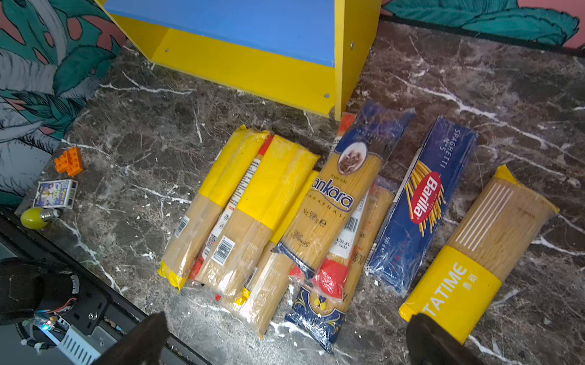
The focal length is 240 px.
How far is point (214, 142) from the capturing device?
1.694 feet

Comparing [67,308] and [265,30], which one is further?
[67,308]

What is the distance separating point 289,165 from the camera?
414 millimetres

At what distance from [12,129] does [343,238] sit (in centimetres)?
77.7

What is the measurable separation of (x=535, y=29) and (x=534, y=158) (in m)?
0.25

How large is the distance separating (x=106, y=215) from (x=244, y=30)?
1.490 feet

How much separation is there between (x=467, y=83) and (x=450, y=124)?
4.67 inches

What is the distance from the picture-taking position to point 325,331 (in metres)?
0.35

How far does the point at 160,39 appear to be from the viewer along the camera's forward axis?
61.5cm

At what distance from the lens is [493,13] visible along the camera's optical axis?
18.78 inches

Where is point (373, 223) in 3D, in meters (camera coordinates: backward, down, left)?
(-0.388, 0.062, -0.129)

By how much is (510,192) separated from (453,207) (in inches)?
2.89

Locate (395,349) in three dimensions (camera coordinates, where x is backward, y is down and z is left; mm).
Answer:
(-356, 232, -151)

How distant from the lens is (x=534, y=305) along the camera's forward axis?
0.35 m

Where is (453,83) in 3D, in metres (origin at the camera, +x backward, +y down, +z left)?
(-0.464, -0.172, -0.298)

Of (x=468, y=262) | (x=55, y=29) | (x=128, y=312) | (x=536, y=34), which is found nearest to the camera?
(x=468, y=262)

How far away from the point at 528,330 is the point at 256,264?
394mm

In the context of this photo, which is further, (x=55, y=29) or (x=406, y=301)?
(x=55, y=29)

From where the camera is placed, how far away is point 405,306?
1.162 ft

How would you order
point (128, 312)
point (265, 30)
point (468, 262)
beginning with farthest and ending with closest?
point (128, 312) > point (265, 30) > point (468, 262)

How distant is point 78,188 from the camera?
543 millimetres

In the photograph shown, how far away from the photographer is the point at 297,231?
1.171ft
